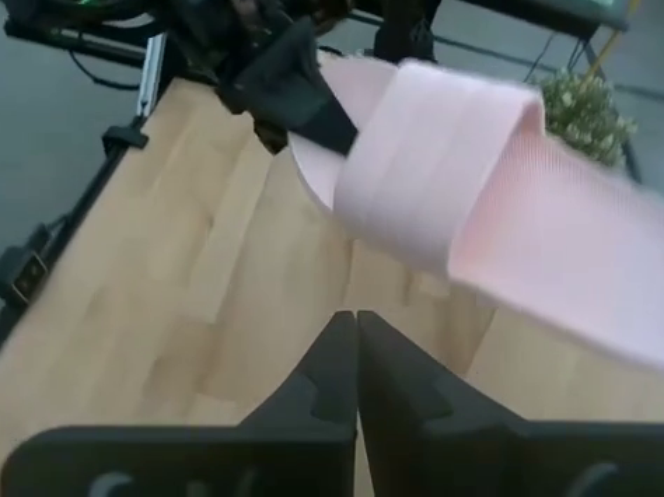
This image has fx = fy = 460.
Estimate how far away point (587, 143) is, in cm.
51.2
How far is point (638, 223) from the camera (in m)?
0.223
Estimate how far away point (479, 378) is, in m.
0.363
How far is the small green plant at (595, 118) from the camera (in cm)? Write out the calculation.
True span ≈ 12.3 cm
Opposite edges: (537, 85), (628, 137)
Span in the image = √((628 - 537)² + (137 - 85)²) = 105 px
Distance from the camera = focal length × true span / span in the image = 460 × 12.3 / 105 = 53.9 cm
